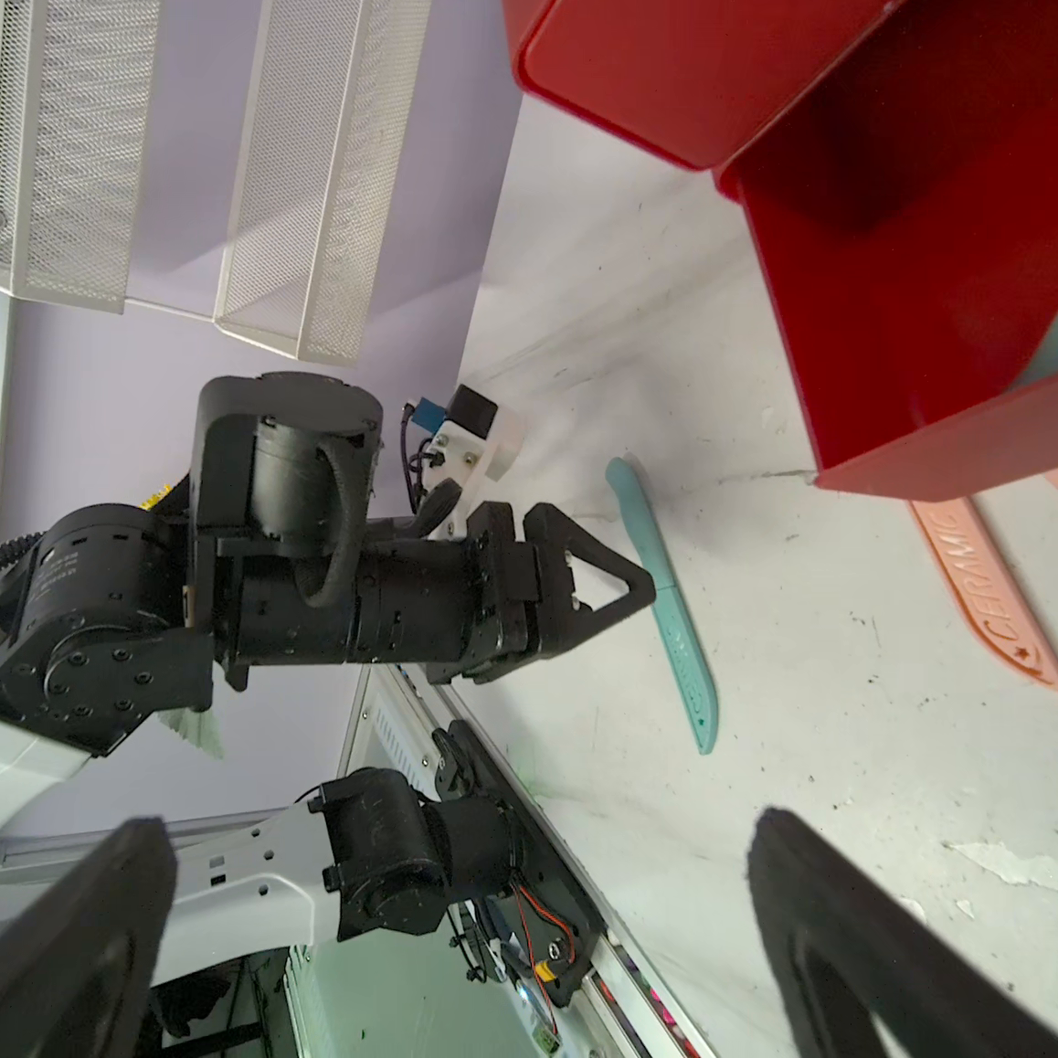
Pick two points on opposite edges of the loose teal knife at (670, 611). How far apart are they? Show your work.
Physical size: about 16.8 cm
Opposite edges: (619, 458), (715, 743)
Apparent size = sqrt((715 - 619)^2 + (743 - 458)^2) = 301 px
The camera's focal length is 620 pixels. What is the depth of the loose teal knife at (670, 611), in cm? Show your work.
Distance = focal length * physical size / apparent size = 620 * 16.8 / 301 = 34.6 cm
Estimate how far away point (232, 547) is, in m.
0.240
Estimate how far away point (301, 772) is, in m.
0.767
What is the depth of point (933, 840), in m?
0.241
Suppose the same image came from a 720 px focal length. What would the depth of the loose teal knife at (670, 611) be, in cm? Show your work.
Distance = focal length * physical size / apparent size = 720 * 16.8 / 301 = 40.2 cm
